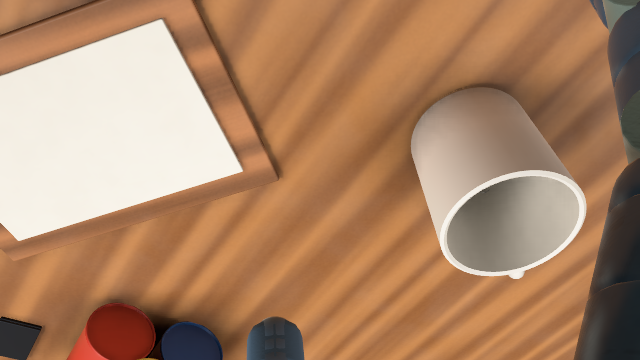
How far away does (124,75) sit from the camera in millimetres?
343

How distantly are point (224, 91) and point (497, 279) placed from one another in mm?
307

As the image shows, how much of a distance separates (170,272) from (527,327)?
352 millimetres

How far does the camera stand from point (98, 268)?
45.9cm

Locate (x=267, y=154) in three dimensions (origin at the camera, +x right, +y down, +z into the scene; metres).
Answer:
(-0.037, -0.018, 0.395)

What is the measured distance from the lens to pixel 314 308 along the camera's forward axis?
517mm

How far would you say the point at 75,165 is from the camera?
382 millimetres

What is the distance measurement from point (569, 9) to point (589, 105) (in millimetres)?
80

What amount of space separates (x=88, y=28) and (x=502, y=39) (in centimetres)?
25.1

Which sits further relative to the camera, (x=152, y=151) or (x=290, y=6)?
(x=152, y=151)

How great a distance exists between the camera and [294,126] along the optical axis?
1.272ft

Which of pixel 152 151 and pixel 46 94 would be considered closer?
pixel 46 94

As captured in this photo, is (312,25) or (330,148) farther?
(330,148)

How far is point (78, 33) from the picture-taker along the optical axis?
32.6cm

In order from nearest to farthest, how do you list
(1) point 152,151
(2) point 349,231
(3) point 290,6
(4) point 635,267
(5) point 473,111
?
(4) point 635,267 → (3) point 290,6 → (5) point 473,111 → (1) point 152,151 → (2) point 349,231

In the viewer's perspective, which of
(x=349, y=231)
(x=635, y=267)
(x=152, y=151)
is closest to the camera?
(x=635, y=267)

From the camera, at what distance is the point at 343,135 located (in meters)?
0.40

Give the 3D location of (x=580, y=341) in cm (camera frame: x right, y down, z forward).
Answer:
(2.9, 1.8, 6.3)

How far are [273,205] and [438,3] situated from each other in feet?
0.62

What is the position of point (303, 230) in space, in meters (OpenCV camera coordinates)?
(-0.013, 0.040, 0.452)

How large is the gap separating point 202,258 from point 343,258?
117 mm

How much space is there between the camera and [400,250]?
0.48 meters

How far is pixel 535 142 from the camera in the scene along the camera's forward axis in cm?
33.0
